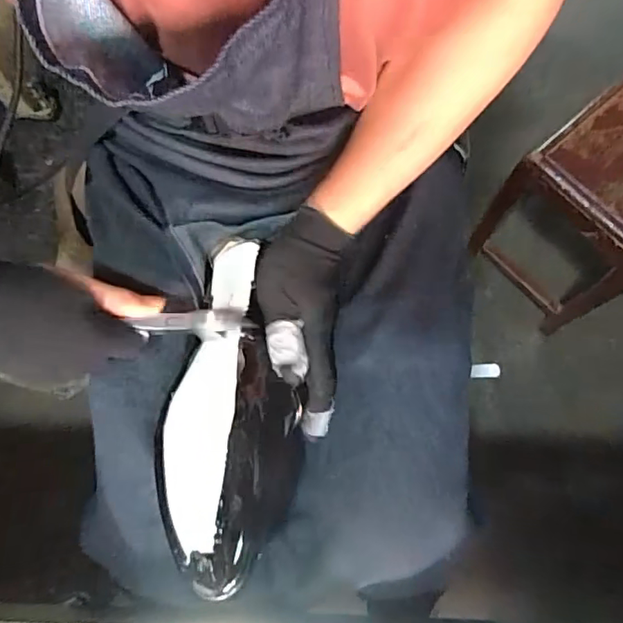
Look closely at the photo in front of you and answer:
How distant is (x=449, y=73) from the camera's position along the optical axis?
0.370m

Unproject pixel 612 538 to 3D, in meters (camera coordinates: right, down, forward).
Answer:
(0.606, 0.455, 1.069)

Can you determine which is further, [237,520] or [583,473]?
[583,473]

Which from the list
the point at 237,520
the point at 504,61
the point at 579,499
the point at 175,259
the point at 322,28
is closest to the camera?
the point at 322,28

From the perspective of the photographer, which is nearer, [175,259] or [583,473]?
[175,259]

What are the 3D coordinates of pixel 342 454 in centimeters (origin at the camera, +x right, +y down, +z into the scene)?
(2.3, 10.9, 40.5)

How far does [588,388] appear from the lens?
113.2cm

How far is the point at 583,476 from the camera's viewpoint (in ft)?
3.660

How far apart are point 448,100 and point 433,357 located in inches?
7.62

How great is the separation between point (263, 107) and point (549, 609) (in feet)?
3.507

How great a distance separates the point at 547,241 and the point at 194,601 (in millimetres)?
955

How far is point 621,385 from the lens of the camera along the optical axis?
1.134 m

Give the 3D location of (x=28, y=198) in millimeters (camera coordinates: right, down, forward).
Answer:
(-658, -263, 1236)

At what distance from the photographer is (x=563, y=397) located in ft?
3.720

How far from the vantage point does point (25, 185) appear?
1.232 meters

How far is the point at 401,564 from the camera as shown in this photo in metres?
0.354

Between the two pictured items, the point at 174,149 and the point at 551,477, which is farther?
the point at 551,477

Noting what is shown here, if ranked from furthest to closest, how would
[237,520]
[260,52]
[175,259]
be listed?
[175,259]
[237,520]
[260,52]

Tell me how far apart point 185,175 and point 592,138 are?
2.072 ft

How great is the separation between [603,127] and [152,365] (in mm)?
737

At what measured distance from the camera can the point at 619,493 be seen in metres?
1.104

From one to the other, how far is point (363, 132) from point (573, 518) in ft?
3.331

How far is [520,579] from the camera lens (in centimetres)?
102.2
